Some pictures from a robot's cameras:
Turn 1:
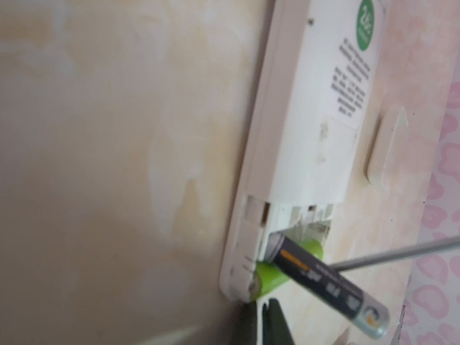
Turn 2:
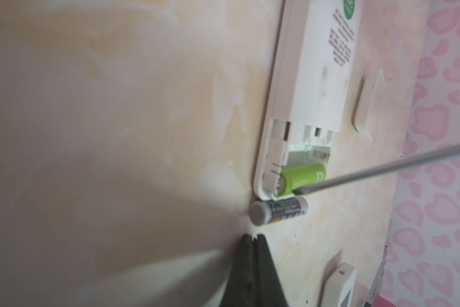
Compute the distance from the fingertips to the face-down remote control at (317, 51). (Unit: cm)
8.5
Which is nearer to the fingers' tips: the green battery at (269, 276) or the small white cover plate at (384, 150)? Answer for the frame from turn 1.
green battery
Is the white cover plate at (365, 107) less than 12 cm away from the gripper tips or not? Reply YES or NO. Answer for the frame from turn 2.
NO
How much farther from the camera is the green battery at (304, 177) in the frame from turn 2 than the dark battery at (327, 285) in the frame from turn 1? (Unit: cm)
2.1
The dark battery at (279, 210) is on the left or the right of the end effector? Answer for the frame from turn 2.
right
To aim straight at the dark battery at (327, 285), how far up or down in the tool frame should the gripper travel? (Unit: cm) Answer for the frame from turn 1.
up by 2.1
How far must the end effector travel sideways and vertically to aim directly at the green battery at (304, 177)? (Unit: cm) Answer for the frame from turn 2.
right by 2.6 and up by 2.2
